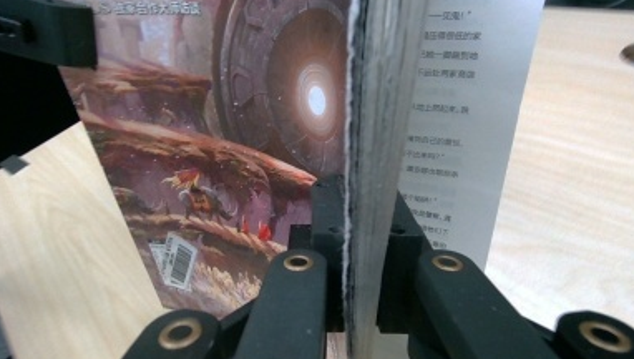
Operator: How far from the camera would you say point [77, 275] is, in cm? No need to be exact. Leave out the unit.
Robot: 28
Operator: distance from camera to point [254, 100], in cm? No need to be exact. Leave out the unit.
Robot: 12
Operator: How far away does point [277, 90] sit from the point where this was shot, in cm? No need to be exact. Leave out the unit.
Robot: 11
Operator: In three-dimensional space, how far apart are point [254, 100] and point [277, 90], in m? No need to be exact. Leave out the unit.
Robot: 0.01
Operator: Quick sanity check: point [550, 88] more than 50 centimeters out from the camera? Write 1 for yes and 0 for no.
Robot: 0
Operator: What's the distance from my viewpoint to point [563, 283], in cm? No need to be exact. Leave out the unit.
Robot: 20
